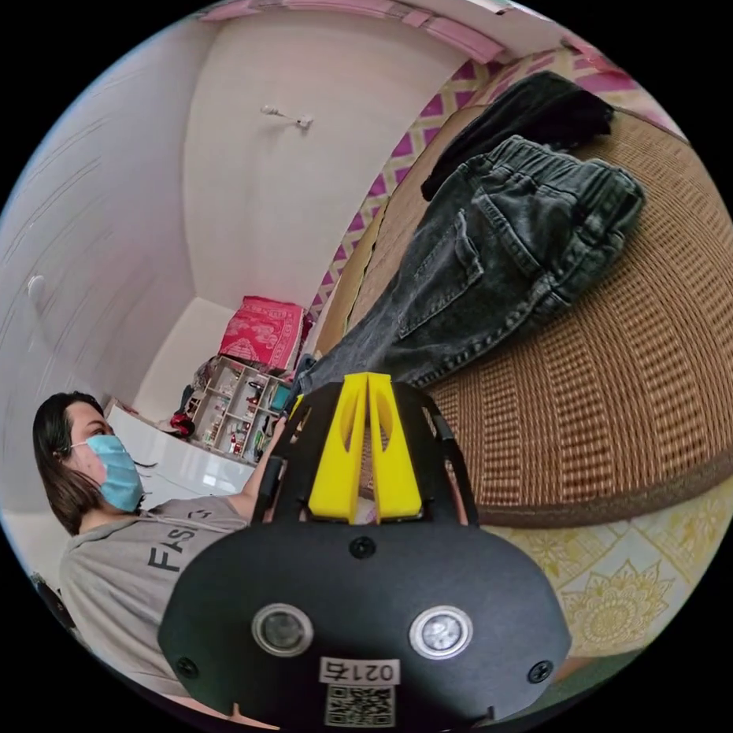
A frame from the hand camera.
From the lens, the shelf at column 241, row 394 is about 2.67 meters away.
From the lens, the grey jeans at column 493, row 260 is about 0.19 meters away.
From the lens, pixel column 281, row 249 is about 2.13 meters away.
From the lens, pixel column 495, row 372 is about 0.21 meters away.
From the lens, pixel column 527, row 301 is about 0.16 meters away.
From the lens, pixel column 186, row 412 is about 2.21 meters away.
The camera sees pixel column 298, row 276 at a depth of 2.42 meters.
